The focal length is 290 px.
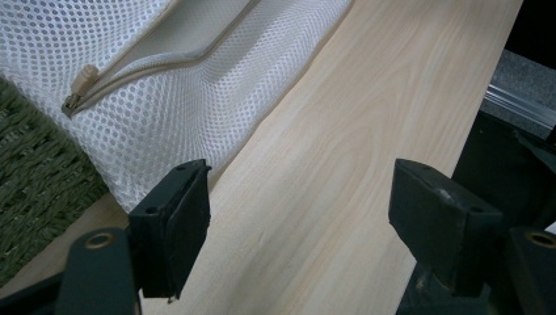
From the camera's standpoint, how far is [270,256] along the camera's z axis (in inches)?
6.25

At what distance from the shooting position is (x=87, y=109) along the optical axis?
0.141 meters

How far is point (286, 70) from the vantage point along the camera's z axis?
0.218 meters

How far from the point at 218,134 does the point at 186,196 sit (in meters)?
0.112

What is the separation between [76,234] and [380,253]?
17.3cm

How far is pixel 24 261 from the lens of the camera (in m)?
0.147

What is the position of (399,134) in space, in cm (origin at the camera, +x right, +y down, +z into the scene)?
(8.7, -1.7, 20.3)

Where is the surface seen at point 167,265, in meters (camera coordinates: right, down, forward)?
(-0.027, 0.026, 0.068)

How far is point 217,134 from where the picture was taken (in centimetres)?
18.7

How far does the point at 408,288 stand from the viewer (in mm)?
159

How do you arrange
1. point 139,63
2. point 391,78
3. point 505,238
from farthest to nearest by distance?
point 391,78
point 139,63
point 505,238

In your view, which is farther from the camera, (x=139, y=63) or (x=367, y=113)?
(x=367, y=113)

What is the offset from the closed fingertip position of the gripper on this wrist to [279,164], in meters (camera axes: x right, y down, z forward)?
(-0.008, -0.003, 0.073)

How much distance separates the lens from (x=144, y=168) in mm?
151

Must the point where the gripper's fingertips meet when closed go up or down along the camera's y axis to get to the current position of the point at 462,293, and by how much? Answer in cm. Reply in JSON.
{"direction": "down", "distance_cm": 2.6}

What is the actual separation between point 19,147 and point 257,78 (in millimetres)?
144

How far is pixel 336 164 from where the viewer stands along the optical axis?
189mm

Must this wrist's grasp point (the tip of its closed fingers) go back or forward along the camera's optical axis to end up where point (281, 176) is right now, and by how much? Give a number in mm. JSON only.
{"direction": "forward", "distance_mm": 69}

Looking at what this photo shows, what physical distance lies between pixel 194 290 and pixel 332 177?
0.103 m

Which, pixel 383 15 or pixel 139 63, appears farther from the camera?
pixel 383 15

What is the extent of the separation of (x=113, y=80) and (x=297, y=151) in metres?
0.113

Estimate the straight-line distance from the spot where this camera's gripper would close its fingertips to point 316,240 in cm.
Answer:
6.6

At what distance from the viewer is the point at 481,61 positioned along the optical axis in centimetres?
24.3

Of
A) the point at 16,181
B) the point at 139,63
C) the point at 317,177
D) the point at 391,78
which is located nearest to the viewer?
the point at 16,181

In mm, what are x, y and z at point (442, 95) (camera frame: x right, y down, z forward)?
(129, -49, 223)

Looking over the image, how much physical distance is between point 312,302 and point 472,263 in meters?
0.101

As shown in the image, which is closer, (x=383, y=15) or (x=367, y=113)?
(x=367, y=113)
